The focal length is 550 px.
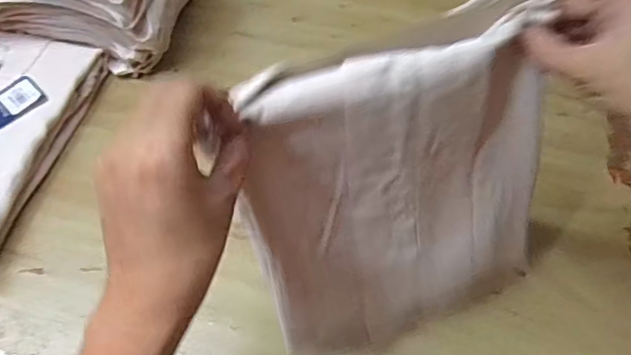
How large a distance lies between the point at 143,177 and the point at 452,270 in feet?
0.862

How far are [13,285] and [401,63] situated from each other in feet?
1.304

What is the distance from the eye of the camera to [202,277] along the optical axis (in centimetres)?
24.5

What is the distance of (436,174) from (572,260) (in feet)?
0.698

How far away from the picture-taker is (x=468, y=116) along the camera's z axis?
323 mm

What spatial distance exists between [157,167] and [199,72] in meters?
0.412

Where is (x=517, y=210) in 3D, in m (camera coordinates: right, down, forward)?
(0.148, 0.024, 0.396)

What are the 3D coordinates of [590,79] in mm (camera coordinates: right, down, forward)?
(149, -53, 288)

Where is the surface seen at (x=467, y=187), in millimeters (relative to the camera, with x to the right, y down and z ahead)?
(104, 7, 370)

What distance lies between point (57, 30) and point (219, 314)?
14.19 inches

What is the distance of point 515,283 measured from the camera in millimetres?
482

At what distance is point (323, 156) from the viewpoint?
1.043 ft

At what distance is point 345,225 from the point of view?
1.172 ft

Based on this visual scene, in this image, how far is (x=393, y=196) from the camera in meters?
0.352

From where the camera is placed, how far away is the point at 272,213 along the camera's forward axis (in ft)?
1.110

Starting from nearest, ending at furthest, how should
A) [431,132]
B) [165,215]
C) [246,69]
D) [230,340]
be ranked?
[165,215] < [431,132] < [230,340] < [246,69]

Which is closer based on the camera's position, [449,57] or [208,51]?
[449,57]

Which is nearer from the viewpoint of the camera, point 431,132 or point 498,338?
point 431,132

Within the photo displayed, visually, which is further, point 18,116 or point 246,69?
point 246,69

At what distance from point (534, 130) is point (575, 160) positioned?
0.255m

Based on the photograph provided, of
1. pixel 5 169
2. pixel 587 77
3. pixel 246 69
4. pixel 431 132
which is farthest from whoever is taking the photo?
pixel 246 69

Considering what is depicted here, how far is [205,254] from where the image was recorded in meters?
0.244

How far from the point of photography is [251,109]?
280mm
